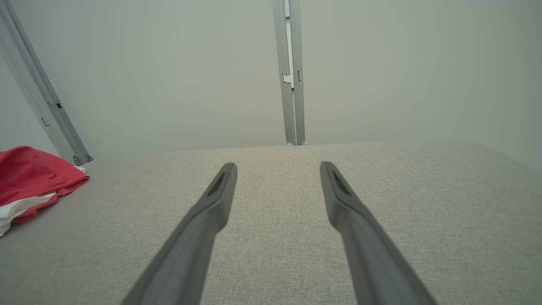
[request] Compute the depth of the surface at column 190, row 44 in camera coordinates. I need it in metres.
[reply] ~0.70 metres.
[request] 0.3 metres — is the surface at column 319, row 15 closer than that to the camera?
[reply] No.
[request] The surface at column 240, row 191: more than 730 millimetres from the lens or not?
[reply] No.
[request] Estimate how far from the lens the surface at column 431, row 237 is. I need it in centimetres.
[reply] ~23 centimetres.
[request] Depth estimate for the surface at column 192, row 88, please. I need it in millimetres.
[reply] ~767 millimetres.
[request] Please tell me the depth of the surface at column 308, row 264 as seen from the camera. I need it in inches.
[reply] ~9 inches.
